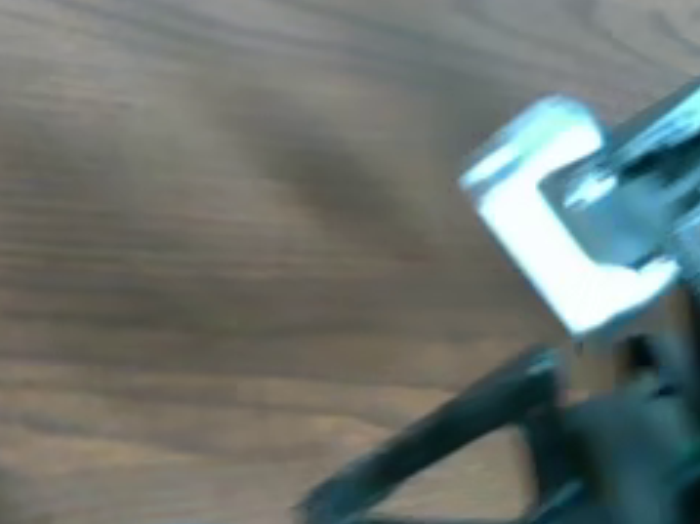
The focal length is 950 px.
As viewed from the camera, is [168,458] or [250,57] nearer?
[168,458]

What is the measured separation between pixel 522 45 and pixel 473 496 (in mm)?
287

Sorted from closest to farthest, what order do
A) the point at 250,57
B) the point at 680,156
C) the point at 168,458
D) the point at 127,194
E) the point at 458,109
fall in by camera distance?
the point at 680,156 → the point at 168,458 → the point at 127,194 → the point at 250,57 → the point at 458,109

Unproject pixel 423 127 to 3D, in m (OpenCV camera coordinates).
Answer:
(0.041, -0.071, 0.517)

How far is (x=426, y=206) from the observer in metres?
0.494

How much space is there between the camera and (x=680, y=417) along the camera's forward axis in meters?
0.175

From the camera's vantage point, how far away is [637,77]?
2.023 feet

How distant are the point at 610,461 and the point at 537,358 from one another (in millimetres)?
74

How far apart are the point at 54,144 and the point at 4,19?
0.200 feet

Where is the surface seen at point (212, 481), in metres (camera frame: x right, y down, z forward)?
(-0.053, 0.088, 0.388)

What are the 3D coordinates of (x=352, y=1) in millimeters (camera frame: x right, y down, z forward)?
(4, -140, 534)

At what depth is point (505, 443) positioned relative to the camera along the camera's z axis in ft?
1.482

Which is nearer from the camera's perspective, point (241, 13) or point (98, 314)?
point (98, 314)

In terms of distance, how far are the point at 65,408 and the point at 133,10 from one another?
0.636 ft

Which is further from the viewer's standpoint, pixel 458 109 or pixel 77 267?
pixel 458 109

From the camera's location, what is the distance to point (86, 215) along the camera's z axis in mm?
418

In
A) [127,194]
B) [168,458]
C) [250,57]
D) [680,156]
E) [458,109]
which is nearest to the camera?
[680,156]

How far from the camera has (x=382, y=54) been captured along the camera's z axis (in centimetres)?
52.6

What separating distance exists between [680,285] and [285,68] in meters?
0.350

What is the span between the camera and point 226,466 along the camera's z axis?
39.3 centimetres

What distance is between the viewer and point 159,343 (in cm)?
40.5

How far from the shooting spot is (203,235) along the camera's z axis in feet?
1.426

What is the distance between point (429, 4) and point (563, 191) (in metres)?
0.413
